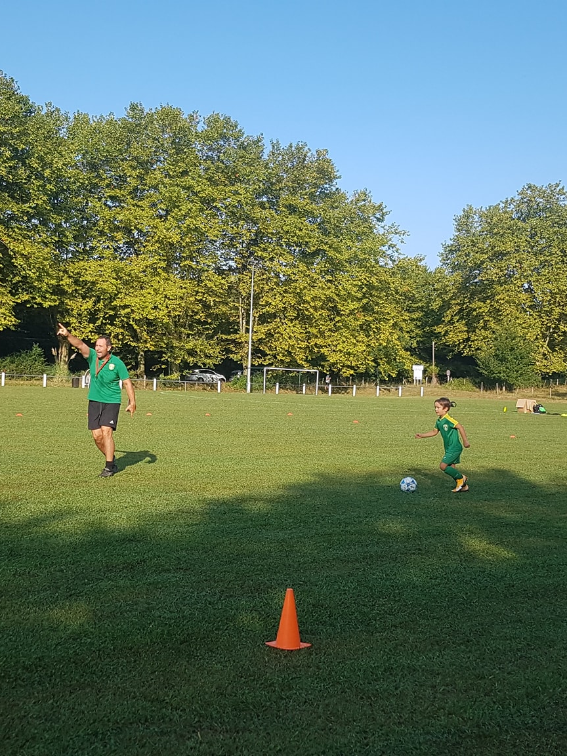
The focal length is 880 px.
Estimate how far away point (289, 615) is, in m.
5.465
